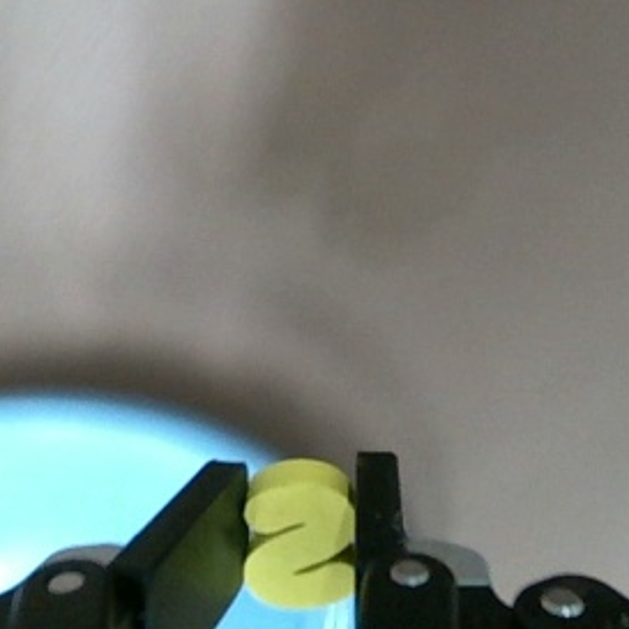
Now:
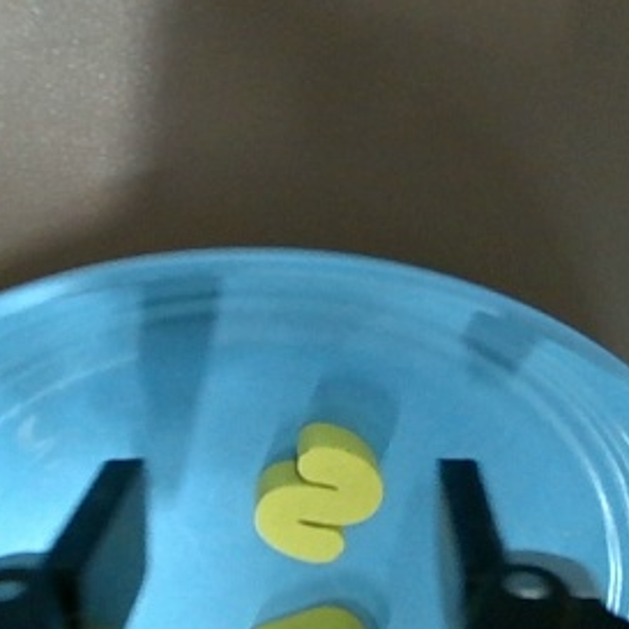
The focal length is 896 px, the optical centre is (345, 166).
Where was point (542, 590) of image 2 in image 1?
on the gripper
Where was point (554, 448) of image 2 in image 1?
hidden
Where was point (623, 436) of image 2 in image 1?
hidden
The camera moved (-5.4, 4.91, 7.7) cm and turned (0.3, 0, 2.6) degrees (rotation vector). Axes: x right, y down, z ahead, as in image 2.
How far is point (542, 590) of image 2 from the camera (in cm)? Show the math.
Same point in image 1: it moves with the camera, so can't triangulate
Depth ≈ 11.3 cm
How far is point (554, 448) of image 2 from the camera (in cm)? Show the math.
Same point in image 1: hidden, so can't triangulate
Depth ≈ 16.8 cm
